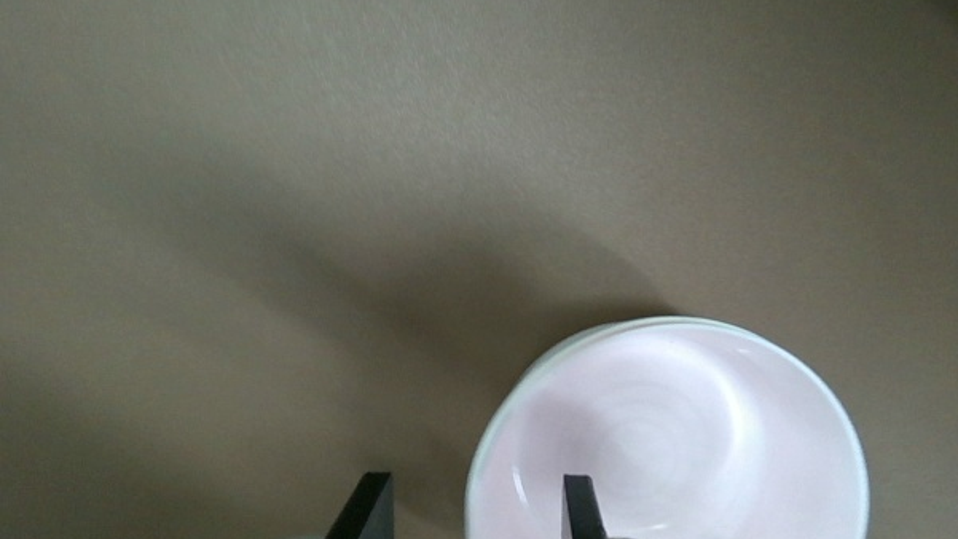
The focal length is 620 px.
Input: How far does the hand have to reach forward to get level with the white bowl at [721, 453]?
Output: ~5.7 cm.
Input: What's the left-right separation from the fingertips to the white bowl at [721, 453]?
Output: Right 8.4 cm.
